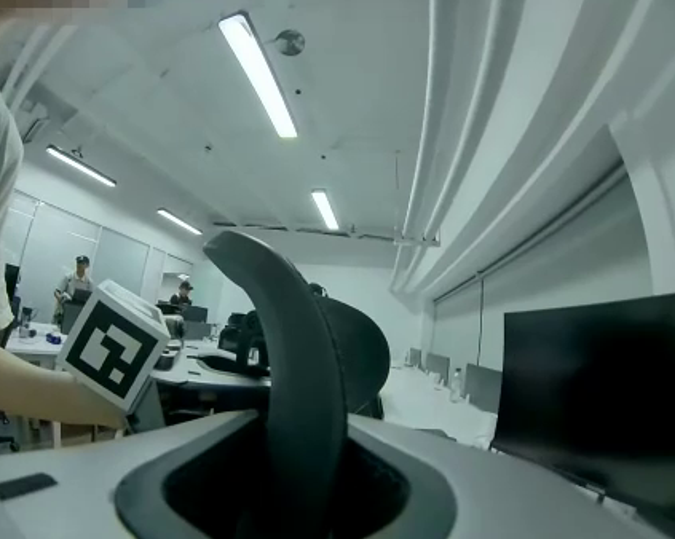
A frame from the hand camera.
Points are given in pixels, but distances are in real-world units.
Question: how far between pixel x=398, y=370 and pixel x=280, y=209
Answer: 344 cm

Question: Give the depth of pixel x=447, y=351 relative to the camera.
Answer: 271 cm

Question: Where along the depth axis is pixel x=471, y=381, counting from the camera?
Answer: 136 cm

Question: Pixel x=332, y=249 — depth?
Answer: 500 cm

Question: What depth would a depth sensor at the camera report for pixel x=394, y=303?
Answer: 453 cm

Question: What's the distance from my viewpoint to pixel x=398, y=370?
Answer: 258 cm

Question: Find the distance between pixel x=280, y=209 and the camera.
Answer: 446 cm

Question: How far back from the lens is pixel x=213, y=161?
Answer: 316 cm

